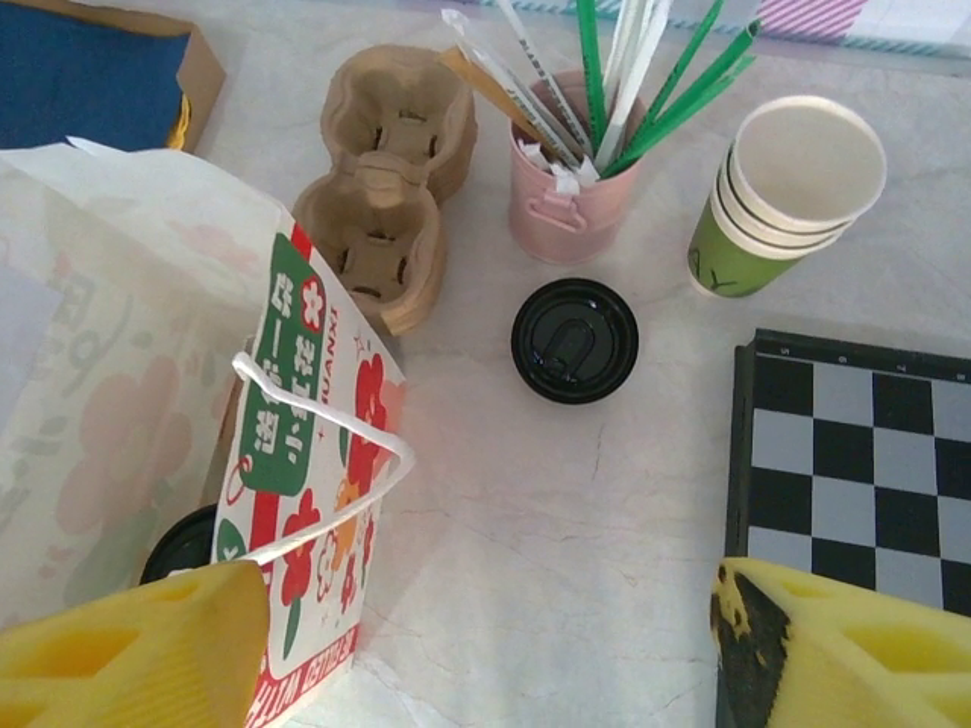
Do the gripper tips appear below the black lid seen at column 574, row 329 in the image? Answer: yes
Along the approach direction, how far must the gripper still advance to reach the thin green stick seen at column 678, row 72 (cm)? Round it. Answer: 33 centimeters
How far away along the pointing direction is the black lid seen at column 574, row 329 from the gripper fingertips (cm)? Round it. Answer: 34 centimeters
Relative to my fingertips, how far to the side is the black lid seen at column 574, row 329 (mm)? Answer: 67 millimeters right
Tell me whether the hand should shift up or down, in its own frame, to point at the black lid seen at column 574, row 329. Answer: down
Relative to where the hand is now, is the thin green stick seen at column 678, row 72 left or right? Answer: right
